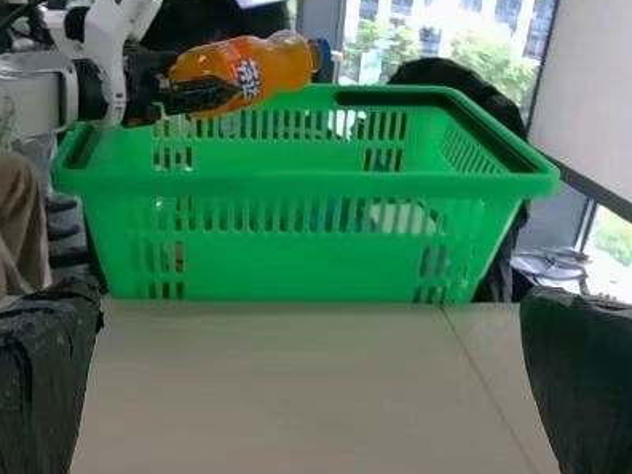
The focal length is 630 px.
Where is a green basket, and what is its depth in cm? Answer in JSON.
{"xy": [299, 219], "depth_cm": 53.0}
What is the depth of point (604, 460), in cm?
7.7
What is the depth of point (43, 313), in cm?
8.6
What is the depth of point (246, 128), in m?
0.772
